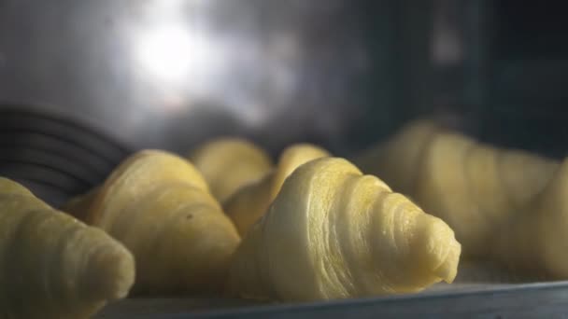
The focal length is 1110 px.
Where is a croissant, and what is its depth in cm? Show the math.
Pixel: (341, 240)
Opposite edges: (240, 245), (453, 236)
Apparent span = sqrt((453 - 240)^2 + (245 - 236)^2) = 213 px
True span: about 10.5 cm
Depth = focal length * true span / apparent span = 1110 * 10.5 / 213 = 54.7 cm
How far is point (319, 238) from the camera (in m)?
0.547
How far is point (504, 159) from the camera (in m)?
0.726
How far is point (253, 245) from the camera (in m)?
0.585
